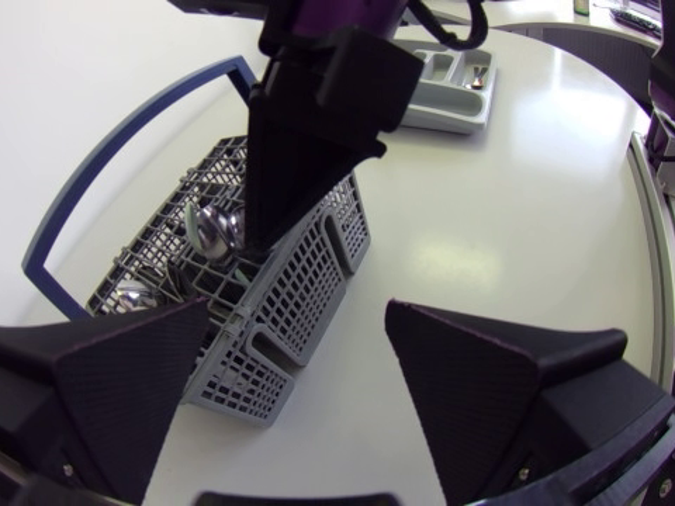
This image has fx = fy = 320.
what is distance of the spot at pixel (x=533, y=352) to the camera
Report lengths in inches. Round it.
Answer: 2
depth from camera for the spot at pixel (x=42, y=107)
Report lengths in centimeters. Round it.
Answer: 36
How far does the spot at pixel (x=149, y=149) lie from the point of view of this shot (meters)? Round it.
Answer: 0.61
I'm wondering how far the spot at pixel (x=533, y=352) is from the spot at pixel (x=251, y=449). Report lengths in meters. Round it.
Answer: 0.25
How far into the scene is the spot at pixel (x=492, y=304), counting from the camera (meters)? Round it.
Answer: 0.25
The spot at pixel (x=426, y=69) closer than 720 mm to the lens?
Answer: Yes
